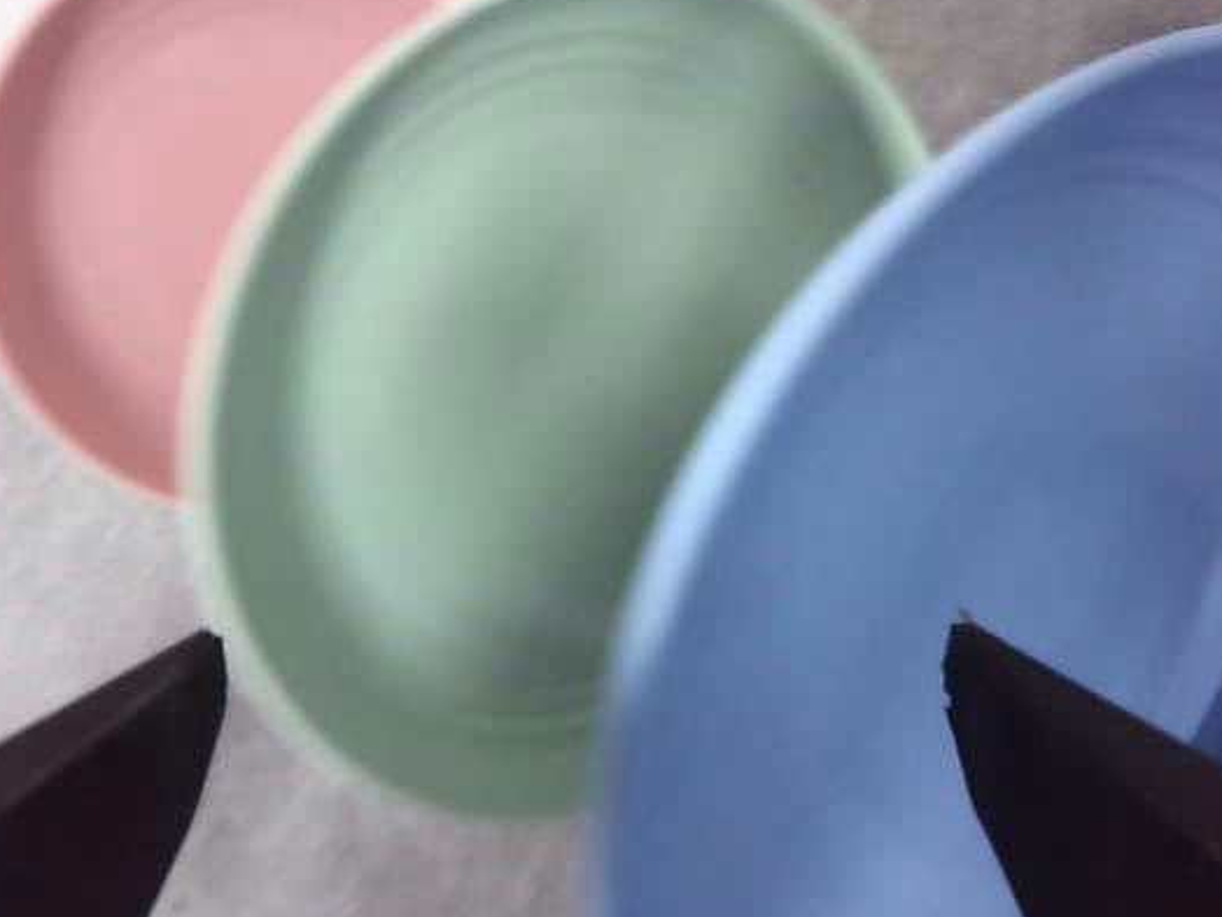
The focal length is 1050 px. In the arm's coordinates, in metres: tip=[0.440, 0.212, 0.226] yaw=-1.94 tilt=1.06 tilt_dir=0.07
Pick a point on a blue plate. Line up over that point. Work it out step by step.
Blue plate: pixel (1008, 533)
Spot straight below the gripper: (1060, 864)
Gap right in the picture ≈ 0.034 m, after correcting for the viewing angle (in raw pixels, the point is left of the landing spot)
Gap up in the picture ≈ 0.032 m
Picture right, in the arm's axes = (cos(yaw), sin(yaw)) = (cos(-1.94), sin(-1.94)) = (-0.361, -0.933)
Picture up, in the arm's axes = (-sin(yaw), cos(yaw)) = (0.933, -0.361)
Move = gap right · picture right + gap up · picture up = 0.034 · (-0.361, -0.933) + 0.032 · (0.933, -0.361) = (0.018, -0.043) m
Target = tip + move = (0.440, 0.212) + (0.018, -0.043) = (0.458, 0.169) m
Distance to move = √(0.018² + (-0.043)²) = 0.047 m
Already lined up (within 0.02 m)? 0.047 ≥ 0.02, so no
